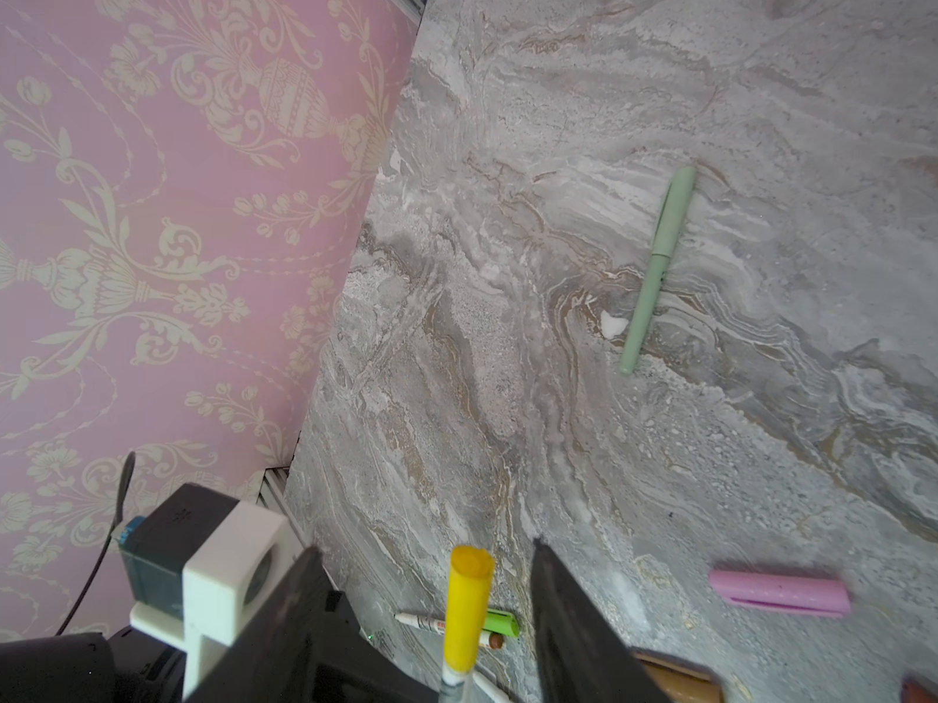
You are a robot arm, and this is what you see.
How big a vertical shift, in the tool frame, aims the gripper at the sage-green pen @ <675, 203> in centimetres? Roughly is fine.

5 centimeters up

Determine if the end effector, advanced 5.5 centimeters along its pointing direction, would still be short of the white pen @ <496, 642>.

Yep

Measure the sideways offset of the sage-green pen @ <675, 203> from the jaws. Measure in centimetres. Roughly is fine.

18 centimeters to the right

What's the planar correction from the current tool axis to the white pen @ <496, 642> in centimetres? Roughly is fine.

6 centimeters to the right, then 26 centimeters down

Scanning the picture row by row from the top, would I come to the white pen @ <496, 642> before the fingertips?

Nope

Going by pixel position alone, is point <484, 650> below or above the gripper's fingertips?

Below

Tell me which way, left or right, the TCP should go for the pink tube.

Right

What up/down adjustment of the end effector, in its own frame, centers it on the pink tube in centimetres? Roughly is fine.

12 centimeters down

